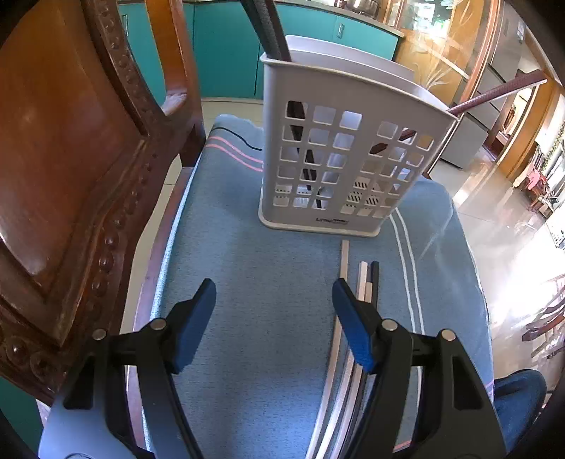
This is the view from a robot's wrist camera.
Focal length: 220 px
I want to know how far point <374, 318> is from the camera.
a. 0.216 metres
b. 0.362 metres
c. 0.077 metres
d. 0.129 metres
c.
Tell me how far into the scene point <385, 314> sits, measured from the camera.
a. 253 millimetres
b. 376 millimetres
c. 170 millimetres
c.
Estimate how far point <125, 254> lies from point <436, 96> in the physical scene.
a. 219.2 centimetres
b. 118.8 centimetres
b.
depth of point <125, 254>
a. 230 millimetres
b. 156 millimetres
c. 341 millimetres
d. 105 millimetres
d.
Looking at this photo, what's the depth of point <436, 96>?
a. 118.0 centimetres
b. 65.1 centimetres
b.
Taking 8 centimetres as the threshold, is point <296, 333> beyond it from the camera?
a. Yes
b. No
a.
